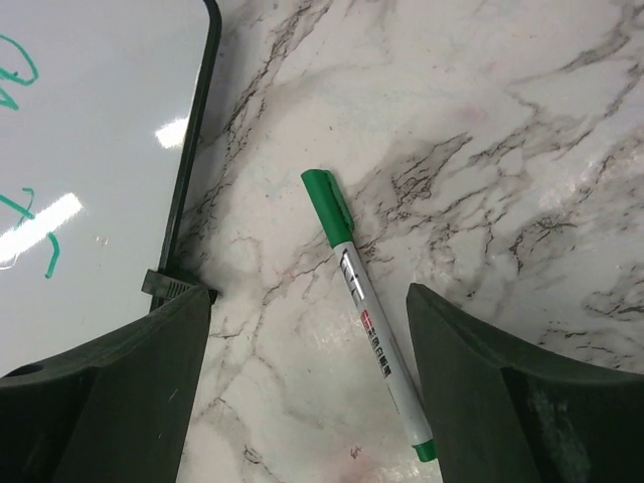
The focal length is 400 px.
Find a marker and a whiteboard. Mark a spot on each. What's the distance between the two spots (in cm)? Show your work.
Marker: at (334, 215), depth ≈ 19.2 cm
Whiteboard: at (106, 77), depth ≈ 22.2 cm
Gap in the image plane ≈ 15.2 cm
Depth gap = 22.2 − 19.2 = 3.0 cm
Total distance = √(gap in the image plane² + depth gap²) = √(15.2² + 3.0²) = 15.5 cm
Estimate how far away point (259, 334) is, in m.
0.224
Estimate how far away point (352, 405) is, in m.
0.191
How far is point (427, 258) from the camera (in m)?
0.175
